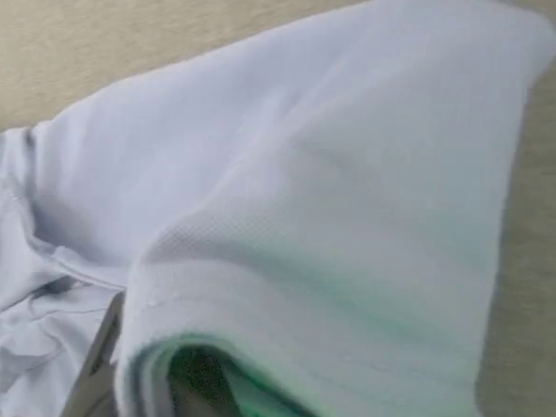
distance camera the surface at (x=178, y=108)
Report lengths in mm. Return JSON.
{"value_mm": 197}
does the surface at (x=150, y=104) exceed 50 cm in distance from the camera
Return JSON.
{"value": false}
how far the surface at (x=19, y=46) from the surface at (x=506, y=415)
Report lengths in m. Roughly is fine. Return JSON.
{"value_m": 0.34}
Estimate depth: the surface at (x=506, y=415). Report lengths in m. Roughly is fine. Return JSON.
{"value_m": 0.15}
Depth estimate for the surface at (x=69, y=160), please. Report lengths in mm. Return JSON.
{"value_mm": 221}
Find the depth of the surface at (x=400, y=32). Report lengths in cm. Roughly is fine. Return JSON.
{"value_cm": 16}
